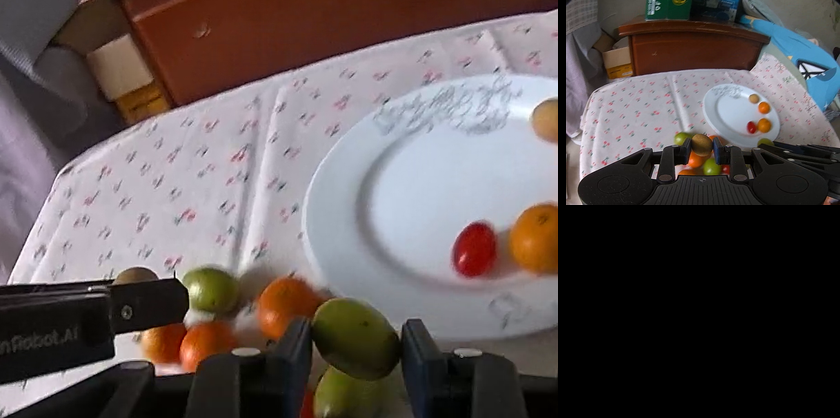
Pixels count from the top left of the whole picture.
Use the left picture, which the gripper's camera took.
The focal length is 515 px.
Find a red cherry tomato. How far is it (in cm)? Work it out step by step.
Pixel: (474, 249)
Endpoints: (473, 223), (476, 278)
Span in the image = √((476 - 473)² + (278 - 223)²) = 55 px
True span ≈ 2.6 cm
Distance = focal length × true span / span in the image = 515 × 2.6 / 55 = 24.3 cm
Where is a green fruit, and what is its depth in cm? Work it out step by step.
Pixel: (356, 337)
Endpoints: (336, 368), (375, 308)
Span in the image = √((375 - 336)² + (368 - 308)²) = 72 px
True span ≈ 2.0 cm
Distance = focal length × true span / span in the image = 515 × 2.0 / 72 = 14.3 cm
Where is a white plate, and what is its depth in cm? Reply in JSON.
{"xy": [401, 187], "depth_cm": 30.1}
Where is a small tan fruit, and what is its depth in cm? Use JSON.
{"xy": [555, 118], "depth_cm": 27.6}
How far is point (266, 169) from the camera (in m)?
0.360
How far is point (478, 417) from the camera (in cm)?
7.3
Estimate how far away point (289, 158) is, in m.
0.361
